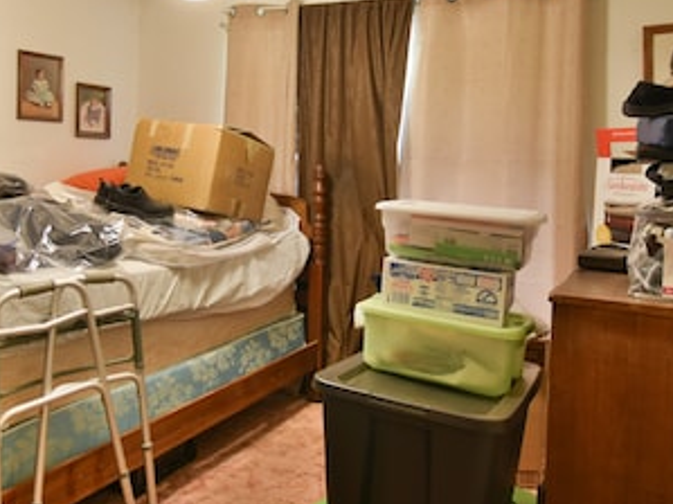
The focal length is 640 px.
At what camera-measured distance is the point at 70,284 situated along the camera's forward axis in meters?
1.82

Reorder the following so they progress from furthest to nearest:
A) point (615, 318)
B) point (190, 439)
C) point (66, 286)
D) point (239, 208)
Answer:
point (239, 208) → point (190, 439) → point (66, 286) → point (615, 318)

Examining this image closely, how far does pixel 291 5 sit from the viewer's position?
346 centimetres

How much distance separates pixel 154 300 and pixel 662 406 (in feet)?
5.15

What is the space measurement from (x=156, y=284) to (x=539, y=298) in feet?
6.03

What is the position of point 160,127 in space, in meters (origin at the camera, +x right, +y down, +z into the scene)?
(-0.88, -0.62, 3.07)

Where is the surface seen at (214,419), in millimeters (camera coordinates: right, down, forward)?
(-493, 647, 2600)

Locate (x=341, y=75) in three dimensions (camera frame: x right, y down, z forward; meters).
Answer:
(0.01, -0.97, 3.42)

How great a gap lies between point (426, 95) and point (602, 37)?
83 cm

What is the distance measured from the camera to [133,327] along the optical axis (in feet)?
6.68

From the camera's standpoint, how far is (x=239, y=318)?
286 cm

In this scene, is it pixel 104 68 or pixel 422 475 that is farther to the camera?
pixel 104 68

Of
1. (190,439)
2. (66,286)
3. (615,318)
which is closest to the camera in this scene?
(615,318)

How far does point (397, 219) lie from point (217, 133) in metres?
1.55

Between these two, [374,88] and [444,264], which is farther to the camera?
[374,88]

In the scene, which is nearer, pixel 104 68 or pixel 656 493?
pixel 656 493

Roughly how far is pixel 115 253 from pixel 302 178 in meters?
1.47

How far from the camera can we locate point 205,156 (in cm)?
292

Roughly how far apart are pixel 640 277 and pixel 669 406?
25cm

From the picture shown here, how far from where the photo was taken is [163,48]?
3.99 meters

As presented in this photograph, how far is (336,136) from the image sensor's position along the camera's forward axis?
3473 millimetres

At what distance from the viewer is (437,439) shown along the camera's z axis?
55.9 inches

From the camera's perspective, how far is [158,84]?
4.03 meters
